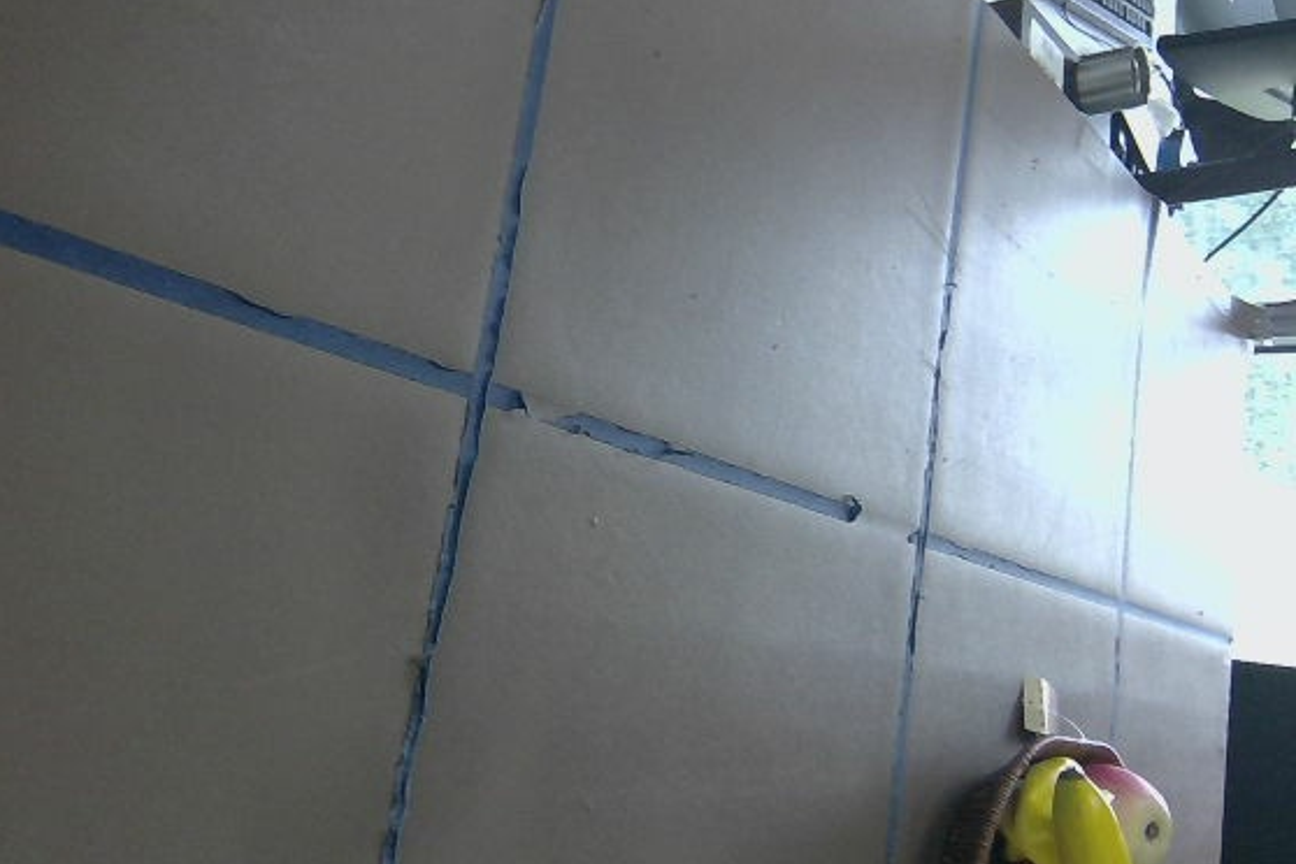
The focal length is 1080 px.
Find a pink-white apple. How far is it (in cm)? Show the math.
Position in the image: (1143, 816)
Edges: (1115, 767), (1163, 860)
Size in pixels = √((1163 - 1115)² + (860 - 767)²) = 105 px
Real size ≈ 7.3 cm
Depth = focal length · real size / size in pixels = 1080 · 7.3 / 105 = 75.1 cm
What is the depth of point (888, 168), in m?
0.684
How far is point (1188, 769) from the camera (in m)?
1.111
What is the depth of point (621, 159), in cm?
50.1
